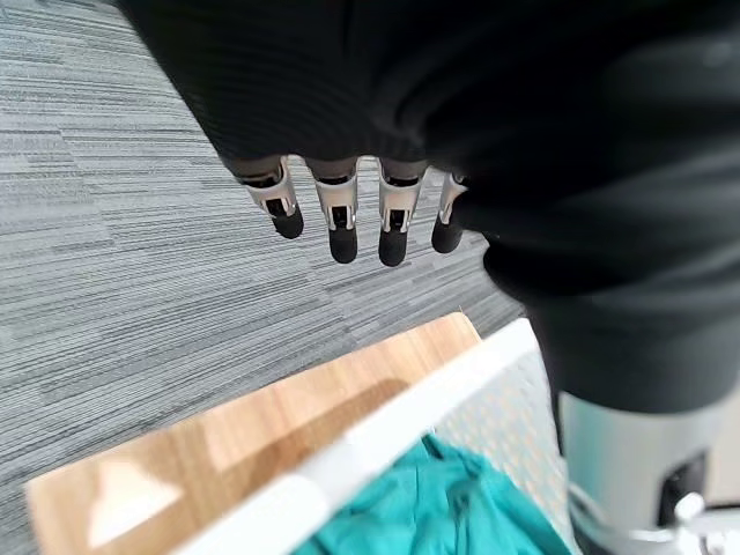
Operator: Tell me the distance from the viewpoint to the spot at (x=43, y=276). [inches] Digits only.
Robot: 22.1
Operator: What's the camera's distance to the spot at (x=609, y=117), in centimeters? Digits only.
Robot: 4.2
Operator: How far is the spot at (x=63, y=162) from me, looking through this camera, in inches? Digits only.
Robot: 25.6
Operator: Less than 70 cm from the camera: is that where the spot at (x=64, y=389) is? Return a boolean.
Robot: true
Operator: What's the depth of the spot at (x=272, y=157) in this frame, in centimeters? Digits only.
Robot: 8.2
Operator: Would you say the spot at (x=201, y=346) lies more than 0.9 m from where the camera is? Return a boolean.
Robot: false
